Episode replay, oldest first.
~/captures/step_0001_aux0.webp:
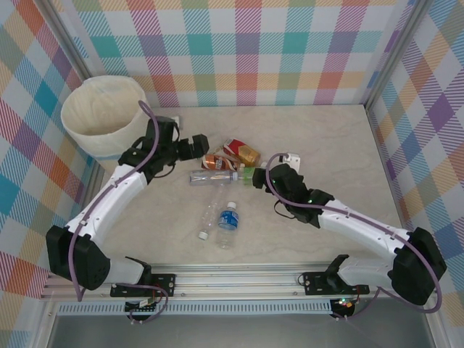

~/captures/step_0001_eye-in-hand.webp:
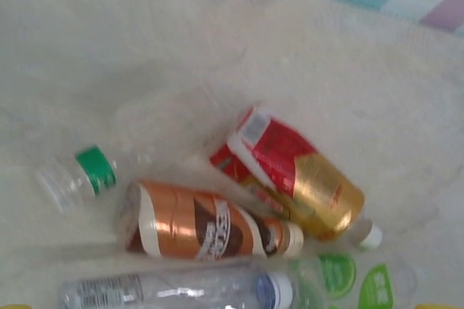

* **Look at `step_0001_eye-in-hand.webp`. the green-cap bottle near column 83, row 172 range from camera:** 0.27 m
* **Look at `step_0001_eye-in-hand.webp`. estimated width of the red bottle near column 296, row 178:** 0.06 m
